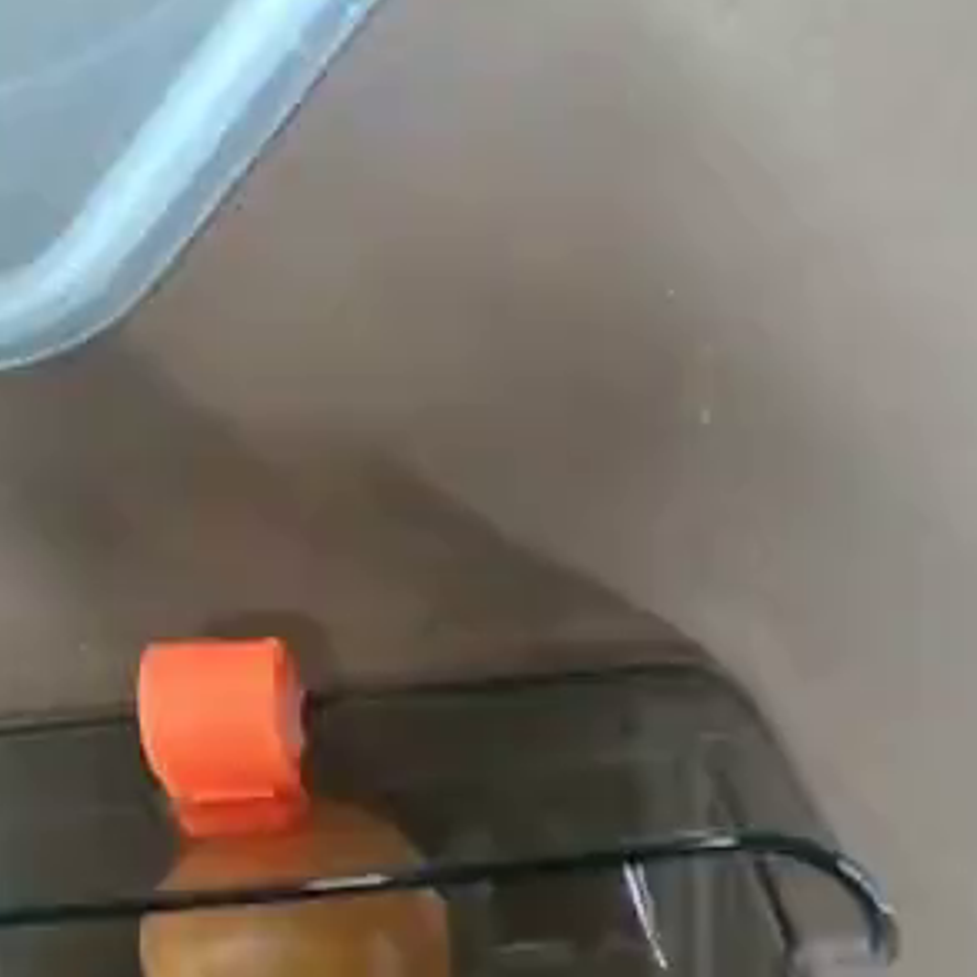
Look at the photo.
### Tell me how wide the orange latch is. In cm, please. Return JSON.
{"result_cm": 1.7}

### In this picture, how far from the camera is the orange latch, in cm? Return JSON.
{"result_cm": 13.5}

